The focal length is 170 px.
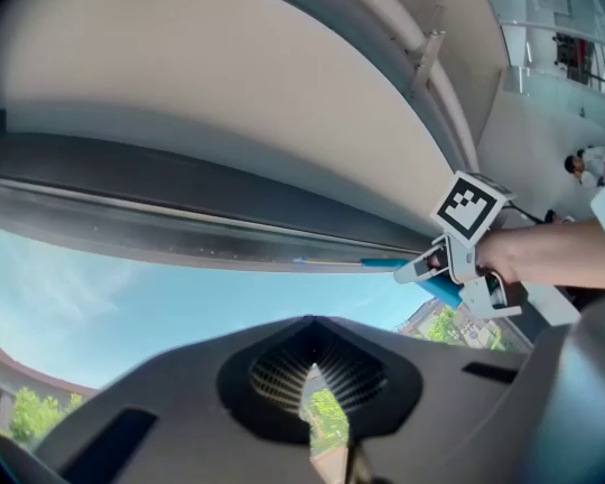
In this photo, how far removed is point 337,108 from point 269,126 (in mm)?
130

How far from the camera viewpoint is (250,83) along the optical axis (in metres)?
0.19

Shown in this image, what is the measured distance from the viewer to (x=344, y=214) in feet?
1.33

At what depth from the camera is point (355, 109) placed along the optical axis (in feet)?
0.86

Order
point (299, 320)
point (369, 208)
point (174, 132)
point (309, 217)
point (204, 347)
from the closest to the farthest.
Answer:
point (204, 347) → point (299, 320) → point (174, 132) → point (309, 217) → point (369, 208)

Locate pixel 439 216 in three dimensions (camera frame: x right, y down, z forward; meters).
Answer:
(0.157, -0.028, 0.159)

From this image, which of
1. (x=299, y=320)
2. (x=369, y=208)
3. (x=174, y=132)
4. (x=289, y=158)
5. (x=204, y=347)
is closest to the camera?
(x=204, y=347)

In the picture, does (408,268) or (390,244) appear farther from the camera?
(390,244)

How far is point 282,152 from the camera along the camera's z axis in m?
0.28

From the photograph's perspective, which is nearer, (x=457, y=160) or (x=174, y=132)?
(x=174, y=132)

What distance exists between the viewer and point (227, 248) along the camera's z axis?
0.31 m

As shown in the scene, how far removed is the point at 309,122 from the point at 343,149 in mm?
91

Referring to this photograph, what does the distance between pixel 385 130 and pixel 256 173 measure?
0.980 ft

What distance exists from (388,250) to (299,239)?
34.1cm

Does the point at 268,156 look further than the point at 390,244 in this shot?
No

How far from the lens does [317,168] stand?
31.8 centimetres

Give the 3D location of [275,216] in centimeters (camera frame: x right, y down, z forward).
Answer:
(-5.0, -4.6, 30.6)

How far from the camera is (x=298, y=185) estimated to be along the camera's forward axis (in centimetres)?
32.8

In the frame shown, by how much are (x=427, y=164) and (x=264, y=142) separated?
1.607ft

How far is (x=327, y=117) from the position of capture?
0.845ft

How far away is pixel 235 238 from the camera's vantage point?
28.5 cm

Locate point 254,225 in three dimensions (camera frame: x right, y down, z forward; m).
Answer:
(-0.082, -0.028, 0.288)
